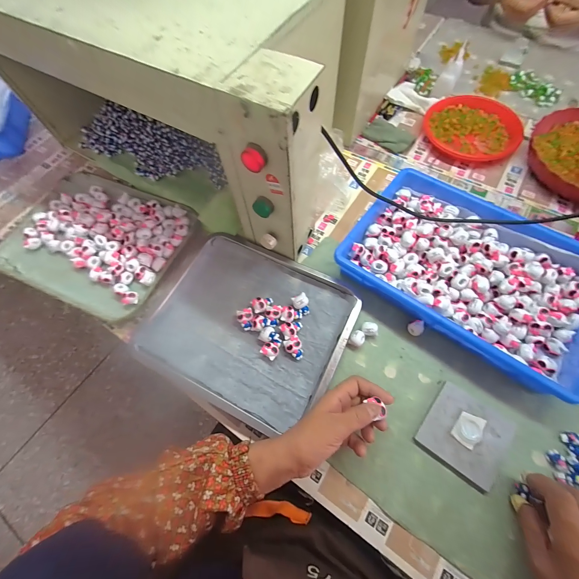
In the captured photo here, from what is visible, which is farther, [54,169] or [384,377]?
[54,169]

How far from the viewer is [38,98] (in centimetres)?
56.4

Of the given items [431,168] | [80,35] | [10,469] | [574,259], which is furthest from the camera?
[10,469]

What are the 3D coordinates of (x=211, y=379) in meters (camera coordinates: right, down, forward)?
(-0.118, 0.137, 0.411)

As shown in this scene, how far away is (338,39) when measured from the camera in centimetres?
41.1

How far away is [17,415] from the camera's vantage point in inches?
43.03

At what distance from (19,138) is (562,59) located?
134.9cm

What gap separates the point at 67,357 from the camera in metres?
1.187

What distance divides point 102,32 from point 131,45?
0.055 metres

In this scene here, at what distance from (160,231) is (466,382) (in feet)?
1.896

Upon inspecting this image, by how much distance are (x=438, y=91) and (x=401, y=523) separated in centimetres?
83.8

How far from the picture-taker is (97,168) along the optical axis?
24.33 inches

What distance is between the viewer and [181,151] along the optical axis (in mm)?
592

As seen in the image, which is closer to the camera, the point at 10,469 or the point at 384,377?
the point at 384,377

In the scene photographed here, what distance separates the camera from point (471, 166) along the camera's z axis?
0.562 meters

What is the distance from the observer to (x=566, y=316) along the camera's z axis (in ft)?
1.261

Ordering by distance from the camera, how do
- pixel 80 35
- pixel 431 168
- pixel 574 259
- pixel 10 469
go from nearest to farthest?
pixel 80 35
pixel 574 259
pixel 431 168
pixel 10 469

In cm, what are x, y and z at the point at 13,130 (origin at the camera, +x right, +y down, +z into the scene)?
(-64.4, -37.2, 62.9)

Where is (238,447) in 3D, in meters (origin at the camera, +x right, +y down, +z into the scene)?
(-0.058, 0.180, 0.306)

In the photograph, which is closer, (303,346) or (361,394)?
(361,394)

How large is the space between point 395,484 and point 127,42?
0.623 metres

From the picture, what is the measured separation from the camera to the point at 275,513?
14.13 inches

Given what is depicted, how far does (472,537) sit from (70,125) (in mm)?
1043
